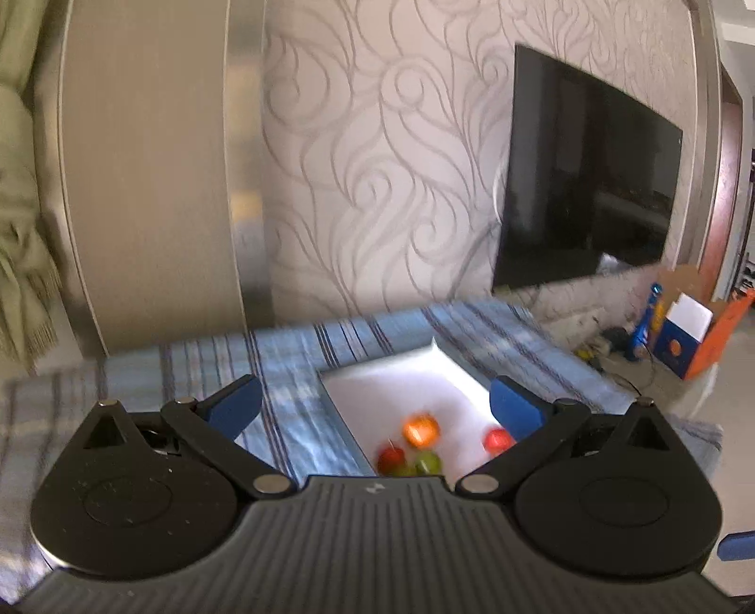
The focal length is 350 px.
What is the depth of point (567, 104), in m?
0.593
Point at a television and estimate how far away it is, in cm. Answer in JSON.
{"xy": [593, 160], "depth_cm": 68.9}
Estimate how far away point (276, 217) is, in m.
0.584
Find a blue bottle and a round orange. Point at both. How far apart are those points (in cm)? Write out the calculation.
Blue bottle: at (638, 339), depth ≈ 104.4 cm
Round orange: at (420, 429), depth ≈ 33.5 cm
Gap across the image ≈ 92.9 cm
Depth gap = 104.4 - 33.5 = 70.9 cm
Straight-line distance = √(gap across the image² + depth gap²) = √(92.9² + 70.9²) = 116.9 cm
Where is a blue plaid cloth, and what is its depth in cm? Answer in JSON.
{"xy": [295, 436], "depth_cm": 35.9}
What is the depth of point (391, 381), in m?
0.438
